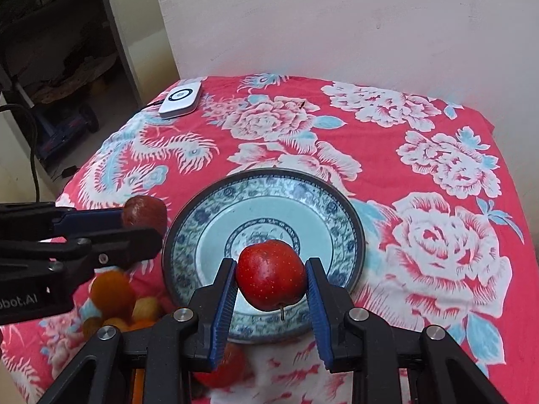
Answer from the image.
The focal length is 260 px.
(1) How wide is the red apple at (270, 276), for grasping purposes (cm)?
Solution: 3.2 centimeters
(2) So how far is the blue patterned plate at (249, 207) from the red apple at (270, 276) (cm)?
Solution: 12.3 centimeters
